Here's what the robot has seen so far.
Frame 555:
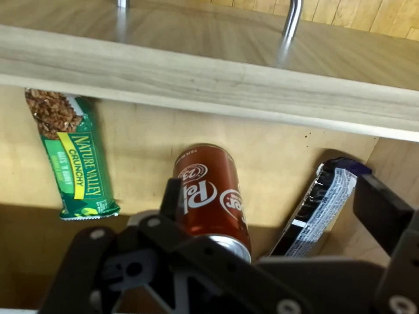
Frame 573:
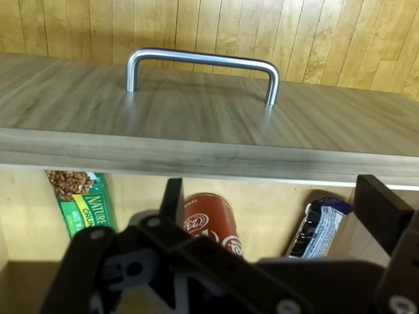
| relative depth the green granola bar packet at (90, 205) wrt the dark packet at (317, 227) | -5cm. |
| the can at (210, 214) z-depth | 28cm. |
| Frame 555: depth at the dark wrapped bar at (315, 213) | 30cm. |
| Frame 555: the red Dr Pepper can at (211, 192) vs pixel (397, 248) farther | The red Dr Pepper can at (211, 192). |
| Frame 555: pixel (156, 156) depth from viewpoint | 28cm. |
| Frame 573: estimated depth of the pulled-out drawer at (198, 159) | 17cm. |
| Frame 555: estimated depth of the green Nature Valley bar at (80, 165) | 26cm. |
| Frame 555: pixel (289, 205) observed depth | 32cm. |
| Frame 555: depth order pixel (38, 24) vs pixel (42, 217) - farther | Pixel (42, 217). |
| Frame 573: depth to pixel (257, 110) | 22cm. |
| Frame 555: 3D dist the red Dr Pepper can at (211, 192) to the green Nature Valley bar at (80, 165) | 11cm. |
